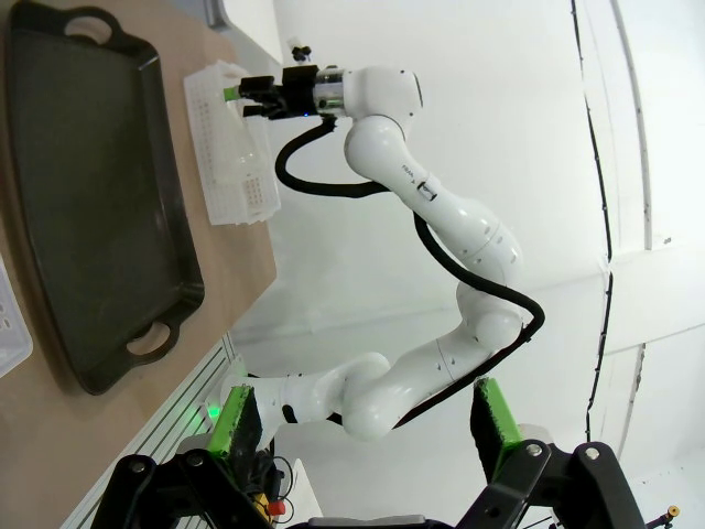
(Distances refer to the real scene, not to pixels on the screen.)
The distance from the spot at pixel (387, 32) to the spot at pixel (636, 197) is 118 cm.
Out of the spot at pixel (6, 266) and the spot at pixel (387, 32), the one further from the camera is the spot at pixel (387, 32).
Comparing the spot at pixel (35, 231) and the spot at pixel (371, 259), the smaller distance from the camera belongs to the spot at pixel (35, 231).
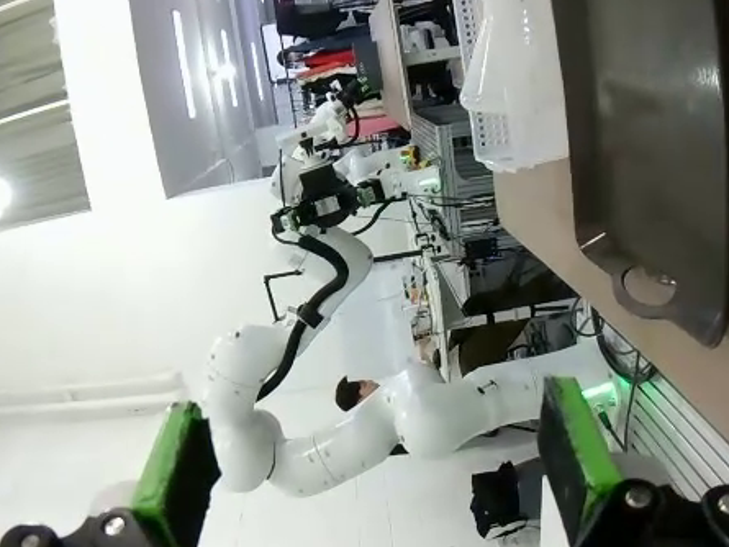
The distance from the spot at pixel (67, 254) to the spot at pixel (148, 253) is 67 cm.
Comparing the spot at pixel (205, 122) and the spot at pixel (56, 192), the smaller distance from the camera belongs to the spot at pixel (56, 192).
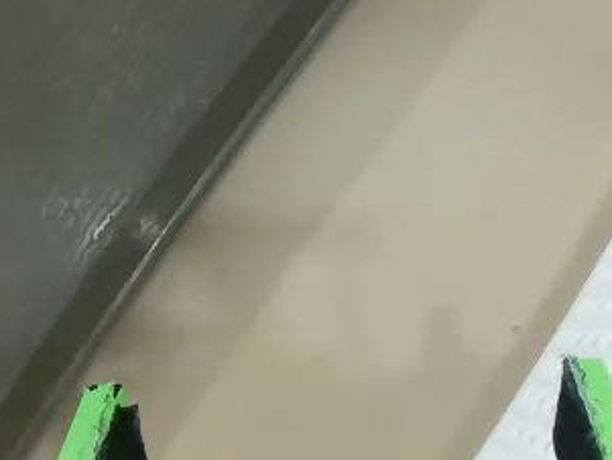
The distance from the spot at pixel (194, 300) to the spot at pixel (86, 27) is 10 cm.
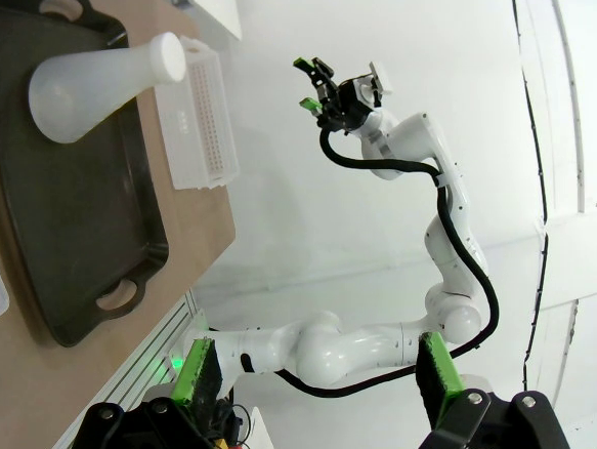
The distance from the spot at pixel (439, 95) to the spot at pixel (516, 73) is 35 cm.
